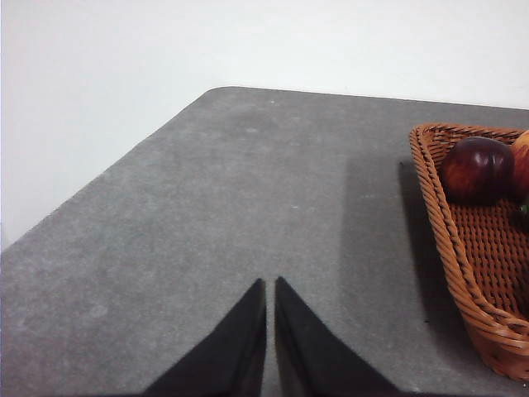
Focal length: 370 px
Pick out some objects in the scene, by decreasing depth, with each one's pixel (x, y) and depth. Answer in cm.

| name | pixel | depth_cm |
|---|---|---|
| dark red apple | [477, 170] | 33.7 |
| brown wicker basket | [483, 251] | 30.8 |

